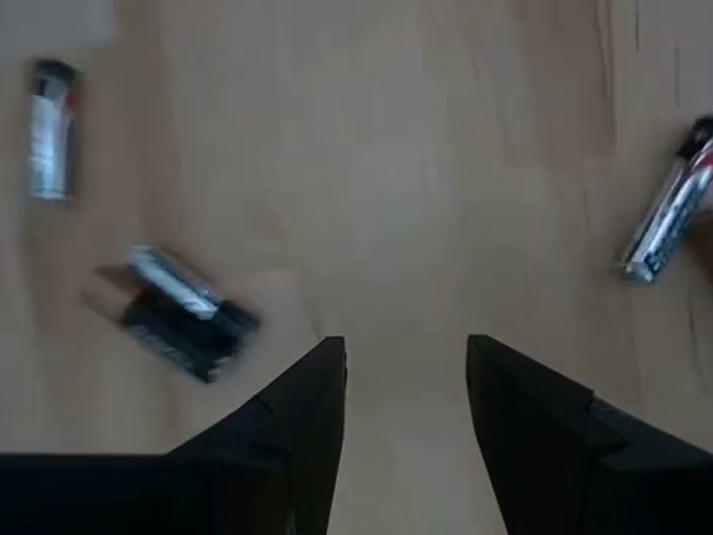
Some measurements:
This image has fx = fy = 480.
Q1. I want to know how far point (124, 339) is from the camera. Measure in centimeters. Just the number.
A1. 15.4

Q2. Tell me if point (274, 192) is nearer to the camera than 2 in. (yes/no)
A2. No.

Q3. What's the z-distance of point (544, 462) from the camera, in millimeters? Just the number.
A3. 69

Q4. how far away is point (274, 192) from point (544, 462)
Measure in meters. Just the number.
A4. 0.104

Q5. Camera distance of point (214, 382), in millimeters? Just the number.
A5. 149

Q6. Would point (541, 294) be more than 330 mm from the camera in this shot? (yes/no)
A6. No.

